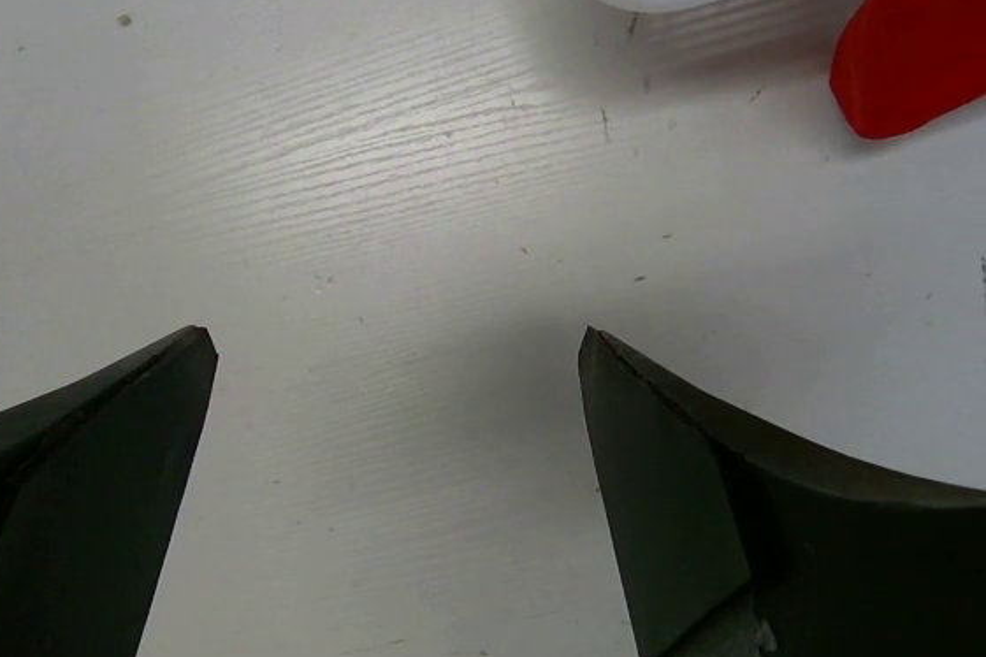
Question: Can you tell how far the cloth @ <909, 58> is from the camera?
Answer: 0.220 m

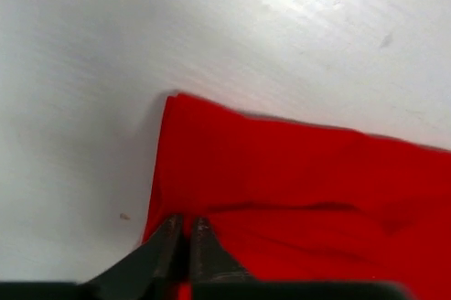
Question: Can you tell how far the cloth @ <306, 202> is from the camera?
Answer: 0.186 m

